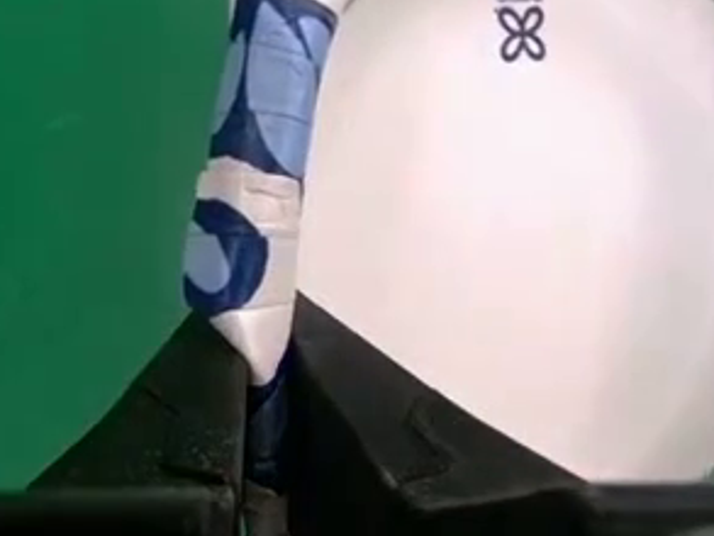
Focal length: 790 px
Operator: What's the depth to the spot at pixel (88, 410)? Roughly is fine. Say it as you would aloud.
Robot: nineteen centimetres
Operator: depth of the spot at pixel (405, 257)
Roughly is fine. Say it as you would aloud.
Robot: fifteen centimetres
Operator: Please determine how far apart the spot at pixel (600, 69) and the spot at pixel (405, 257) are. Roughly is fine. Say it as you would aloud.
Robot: five centimetres
